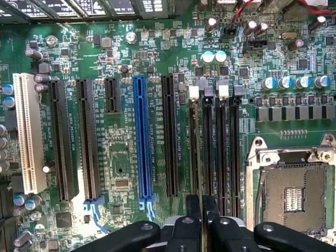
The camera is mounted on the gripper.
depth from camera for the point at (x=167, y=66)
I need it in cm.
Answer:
about 19.0 cm
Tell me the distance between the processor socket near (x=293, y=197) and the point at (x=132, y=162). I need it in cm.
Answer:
about 13.0 cm
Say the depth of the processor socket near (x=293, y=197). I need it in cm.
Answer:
about 19.2 cm
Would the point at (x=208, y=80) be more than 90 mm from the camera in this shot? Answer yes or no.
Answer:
yes
